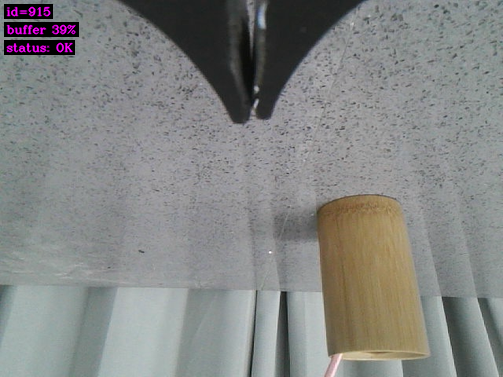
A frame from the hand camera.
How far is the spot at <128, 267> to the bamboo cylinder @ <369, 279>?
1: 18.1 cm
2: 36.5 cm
2

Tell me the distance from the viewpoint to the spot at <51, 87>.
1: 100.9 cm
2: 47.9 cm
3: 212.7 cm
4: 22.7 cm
4

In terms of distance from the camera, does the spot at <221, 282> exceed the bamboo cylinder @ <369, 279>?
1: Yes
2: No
1

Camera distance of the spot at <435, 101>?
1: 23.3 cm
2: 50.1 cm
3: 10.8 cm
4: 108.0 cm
1

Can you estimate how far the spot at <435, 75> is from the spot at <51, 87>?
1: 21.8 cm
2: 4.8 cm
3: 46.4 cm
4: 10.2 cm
1

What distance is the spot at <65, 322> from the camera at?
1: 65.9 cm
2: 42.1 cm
1

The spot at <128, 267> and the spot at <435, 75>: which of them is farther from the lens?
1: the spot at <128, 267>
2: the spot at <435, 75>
1

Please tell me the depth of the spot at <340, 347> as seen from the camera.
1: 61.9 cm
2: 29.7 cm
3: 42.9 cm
2

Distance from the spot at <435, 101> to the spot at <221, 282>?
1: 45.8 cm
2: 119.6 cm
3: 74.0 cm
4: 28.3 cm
1

